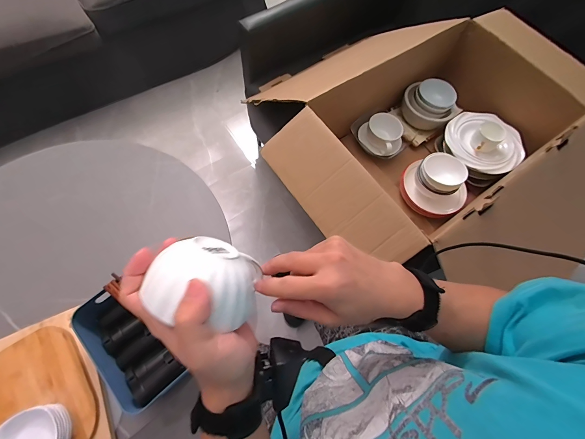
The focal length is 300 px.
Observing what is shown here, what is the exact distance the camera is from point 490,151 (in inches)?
33.78

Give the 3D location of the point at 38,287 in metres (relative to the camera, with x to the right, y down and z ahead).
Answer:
(-0.596, 0.159, 0.694)

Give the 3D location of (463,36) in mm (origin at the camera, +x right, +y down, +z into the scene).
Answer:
(529, -567, 918)

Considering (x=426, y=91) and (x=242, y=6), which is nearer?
(x=426, y=91)

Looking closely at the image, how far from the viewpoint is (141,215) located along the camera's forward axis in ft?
2.586

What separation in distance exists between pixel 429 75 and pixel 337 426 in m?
1.168

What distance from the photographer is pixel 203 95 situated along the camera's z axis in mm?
1555

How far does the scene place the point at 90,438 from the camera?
1.836ft

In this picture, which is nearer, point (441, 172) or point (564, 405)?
point (564, 405)

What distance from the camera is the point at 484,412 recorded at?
210mm

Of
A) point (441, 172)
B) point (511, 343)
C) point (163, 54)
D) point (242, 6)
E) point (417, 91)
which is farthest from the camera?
point (242, 6)

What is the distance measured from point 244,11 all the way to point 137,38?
1.938 feet

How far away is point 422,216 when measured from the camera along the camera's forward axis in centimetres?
82.4

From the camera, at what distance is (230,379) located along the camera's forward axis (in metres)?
0.219

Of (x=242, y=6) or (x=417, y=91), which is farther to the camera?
(x=242, y=6)

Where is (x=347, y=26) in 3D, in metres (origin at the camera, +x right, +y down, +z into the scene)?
(0.280, -0.989, 1.517)

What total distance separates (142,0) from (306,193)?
3.895 feet

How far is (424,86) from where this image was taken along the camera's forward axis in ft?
3.118

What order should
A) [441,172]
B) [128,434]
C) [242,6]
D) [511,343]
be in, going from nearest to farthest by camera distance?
[511,343] → [128,434] → [441,172] → [242,6]

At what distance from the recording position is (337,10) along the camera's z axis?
4.763 ft

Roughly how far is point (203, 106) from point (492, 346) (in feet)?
5.182

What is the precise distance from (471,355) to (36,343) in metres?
0.784

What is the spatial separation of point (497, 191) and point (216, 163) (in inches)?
44.17
